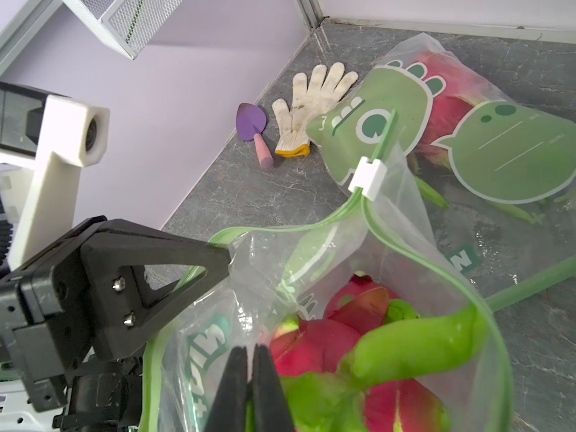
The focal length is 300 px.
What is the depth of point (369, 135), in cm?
36.8
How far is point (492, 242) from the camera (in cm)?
33.4
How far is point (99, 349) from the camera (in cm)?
16.0
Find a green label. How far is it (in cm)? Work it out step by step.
Pixel: (515, 148)
Opposite edges: (493, 201), (521, 106)
Size in the image = sqrt((521 - 493)**2 + (201 - 106)**2) = 99 px
True size ~ 10.0 cm
Depth = focal length * true size / size in the image = 300 * 10.0 / 99 = 30.3 cm
